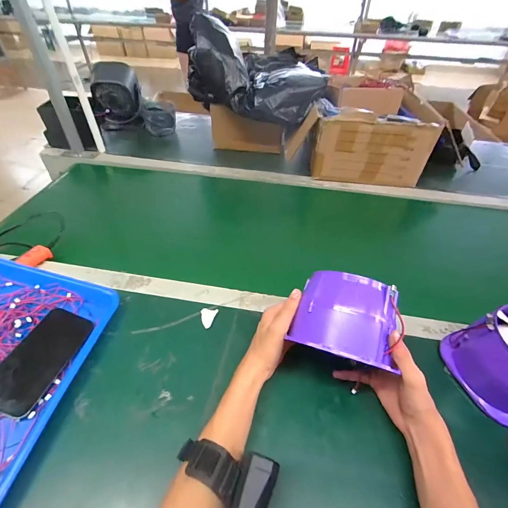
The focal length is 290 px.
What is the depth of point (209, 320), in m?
0.474
